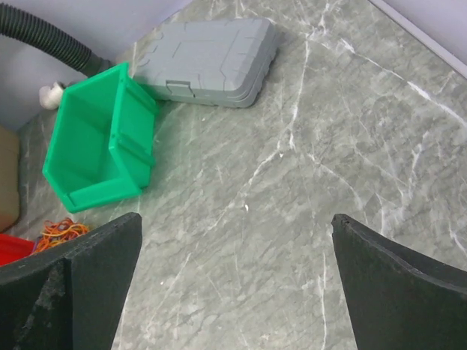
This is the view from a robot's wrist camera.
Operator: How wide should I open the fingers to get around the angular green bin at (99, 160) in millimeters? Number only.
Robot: 160
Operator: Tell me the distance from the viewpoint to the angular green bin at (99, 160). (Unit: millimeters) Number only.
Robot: 497
